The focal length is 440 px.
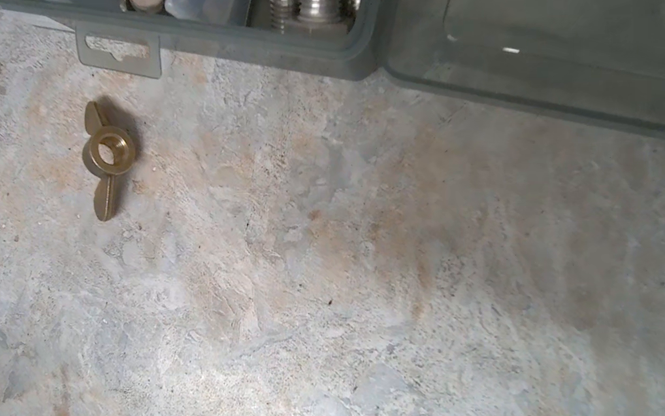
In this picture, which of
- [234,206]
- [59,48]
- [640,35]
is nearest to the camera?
[640,35]

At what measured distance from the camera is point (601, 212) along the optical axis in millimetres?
168

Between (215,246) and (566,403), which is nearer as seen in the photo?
(566,403)

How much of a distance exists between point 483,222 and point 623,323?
54 mm

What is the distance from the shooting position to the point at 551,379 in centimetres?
17.0

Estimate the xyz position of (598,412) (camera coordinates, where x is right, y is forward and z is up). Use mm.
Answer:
(91, 167, -66)

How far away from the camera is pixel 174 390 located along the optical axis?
205 millimetres

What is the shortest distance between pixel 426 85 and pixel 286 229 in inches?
3.24

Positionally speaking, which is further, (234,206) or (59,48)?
(59,48)

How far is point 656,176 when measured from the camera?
6.49 inches

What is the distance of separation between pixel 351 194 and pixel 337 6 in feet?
0.226

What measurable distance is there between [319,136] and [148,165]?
0.089 m

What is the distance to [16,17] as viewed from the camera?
233 millimetres

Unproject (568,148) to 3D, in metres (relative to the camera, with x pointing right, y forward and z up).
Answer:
(0.083, 0.171, 0.020)

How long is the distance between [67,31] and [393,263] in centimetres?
20.3

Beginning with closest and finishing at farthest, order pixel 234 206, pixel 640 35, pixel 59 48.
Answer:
pixel 640 35
pixel 234 206
pixel 59 48

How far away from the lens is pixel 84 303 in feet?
0.714

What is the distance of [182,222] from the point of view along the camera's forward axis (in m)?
0.205

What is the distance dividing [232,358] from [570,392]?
13.3 centimetres

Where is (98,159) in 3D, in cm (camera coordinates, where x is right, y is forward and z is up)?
(-10.9, 19.1, 2.1)

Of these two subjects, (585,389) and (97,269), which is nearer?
(585,389)

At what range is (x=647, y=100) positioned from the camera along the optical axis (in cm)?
16.5

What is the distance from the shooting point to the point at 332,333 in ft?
0.617
